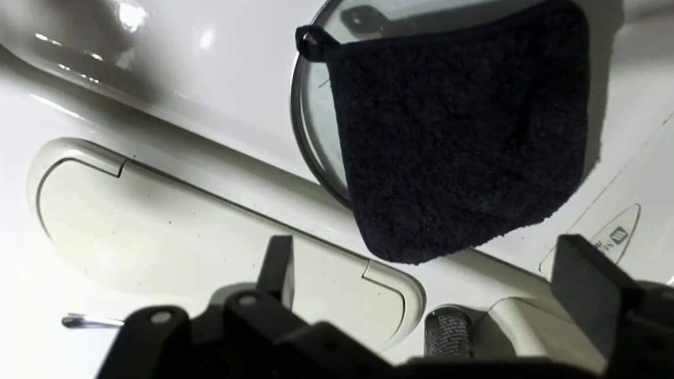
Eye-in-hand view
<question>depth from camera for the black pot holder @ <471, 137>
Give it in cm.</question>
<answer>Roughly 31.6 cm.</answer>
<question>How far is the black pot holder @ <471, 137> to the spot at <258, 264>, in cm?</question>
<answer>Roughly 19.5 cm.</answer>
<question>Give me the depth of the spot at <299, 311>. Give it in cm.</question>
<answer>Roughly 41.3 cm.</answer>
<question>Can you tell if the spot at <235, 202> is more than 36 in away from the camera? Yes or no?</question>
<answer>No.</answer>
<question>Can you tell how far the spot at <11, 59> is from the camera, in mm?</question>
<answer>Roughly 340 mm.</answer>
